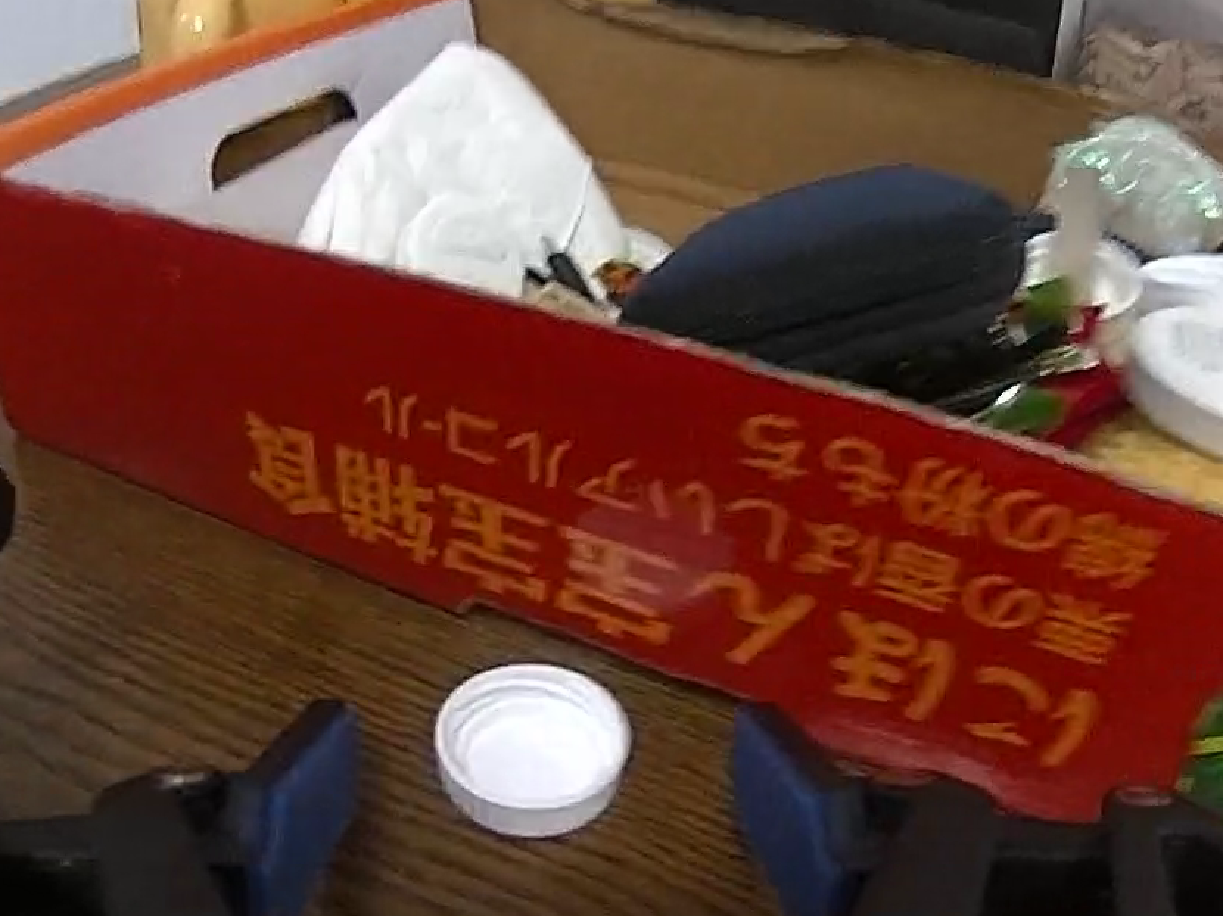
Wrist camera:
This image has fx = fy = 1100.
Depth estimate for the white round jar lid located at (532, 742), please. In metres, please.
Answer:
0.166 m.
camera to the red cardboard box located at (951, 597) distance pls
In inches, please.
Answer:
5.7 in.
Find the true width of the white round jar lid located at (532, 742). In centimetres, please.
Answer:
3.0 cm.
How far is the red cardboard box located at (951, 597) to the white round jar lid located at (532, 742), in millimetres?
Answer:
67 mm.
